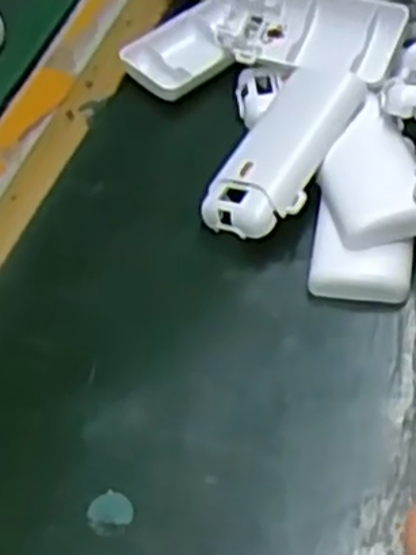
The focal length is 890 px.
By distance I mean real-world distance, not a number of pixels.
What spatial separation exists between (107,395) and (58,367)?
28mm

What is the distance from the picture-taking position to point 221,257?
403 millimetres

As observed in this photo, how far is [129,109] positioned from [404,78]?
0.470 ft

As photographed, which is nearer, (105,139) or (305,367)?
(305,367)

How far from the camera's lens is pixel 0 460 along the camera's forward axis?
0.346 metres

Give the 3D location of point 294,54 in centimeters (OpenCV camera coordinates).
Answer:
(4.4, -11.2, 45.1)

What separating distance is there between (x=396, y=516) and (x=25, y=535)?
13.5 centimetres

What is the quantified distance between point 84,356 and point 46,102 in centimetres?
16.5

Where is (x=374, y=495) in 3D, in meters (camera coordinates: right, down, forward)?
(0.062, 0.081, 0.320)

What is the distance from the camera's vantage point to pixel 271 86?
45.2cm

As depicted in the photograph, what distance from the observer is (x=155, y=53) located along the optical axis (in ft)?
1.574

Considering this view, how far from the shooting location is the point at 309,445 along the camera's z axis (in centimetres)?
33.8

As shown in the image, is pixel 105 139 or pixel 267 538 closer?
pixel 267 538

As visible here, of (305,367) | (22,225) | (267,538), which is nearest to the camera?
(267,538)

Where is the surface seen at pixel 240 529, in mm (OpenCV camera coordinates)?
(12, 92, 319)

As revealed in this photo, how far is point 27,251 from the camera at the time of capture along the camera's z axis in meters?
0.414

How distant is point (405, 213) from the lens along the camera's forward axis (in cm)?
36.9

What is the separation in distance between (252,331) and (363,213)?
0.069 m

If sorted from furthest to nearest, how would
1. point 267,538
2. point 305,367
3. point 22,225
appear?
point 22,225, point 305,367, point 267,538

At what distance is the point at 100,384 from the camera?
0.364 meters

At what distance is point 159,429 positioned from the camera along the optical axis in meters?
0.348

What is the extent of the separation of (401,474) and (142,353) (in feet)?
0.389
